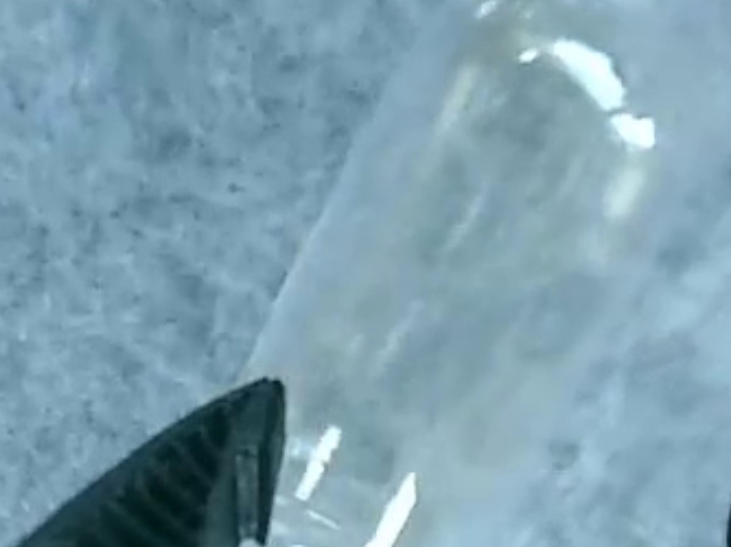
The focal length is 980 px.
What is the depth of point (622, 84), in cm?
14.6
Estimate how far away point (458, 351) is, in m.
0.154
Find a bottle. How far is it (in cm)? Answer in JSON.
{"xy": [476, 248], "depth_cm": 15.0}
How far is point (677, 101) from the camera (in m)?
0.146
